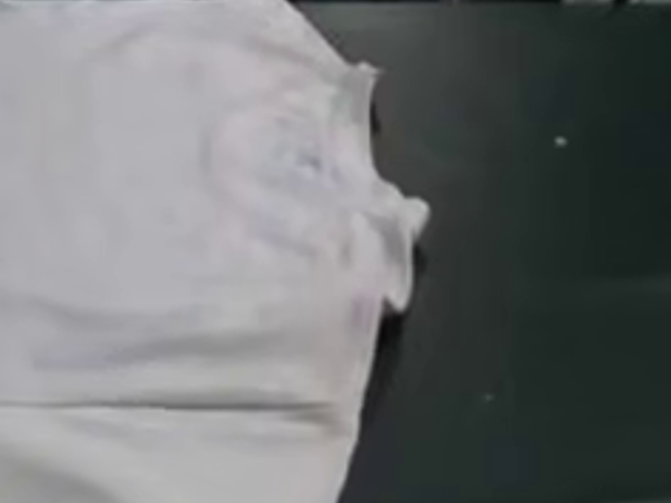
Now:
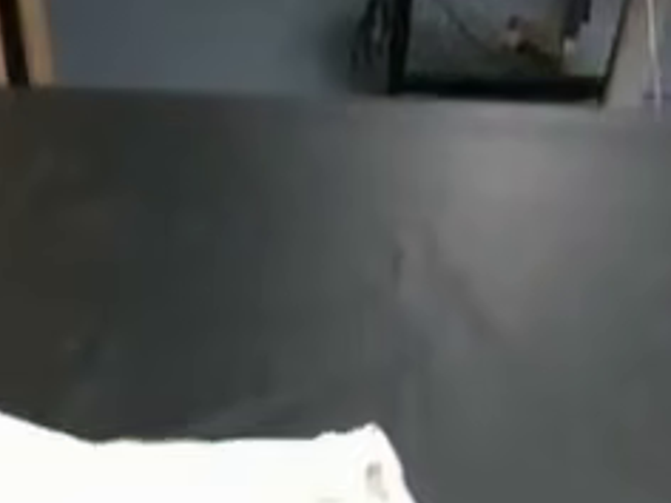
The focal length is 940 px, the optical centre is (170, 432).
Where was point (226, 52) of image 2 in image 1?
hidden
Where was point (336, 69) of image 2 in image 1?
hidden
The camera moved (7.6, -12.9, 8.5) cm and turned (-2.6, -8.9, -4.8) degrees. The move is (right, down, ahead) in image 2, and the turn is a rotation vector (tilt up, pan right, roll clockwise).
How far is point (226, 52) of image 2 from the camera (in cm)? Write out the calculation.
Match in image 1: hidden, so can't triangulate
Depth by eye: about 262.9 cm
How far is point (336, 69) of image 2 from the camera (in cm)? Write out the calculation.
Match in image 1: hidden, so can't triangulate
Depth by eye: about 250.0 cm
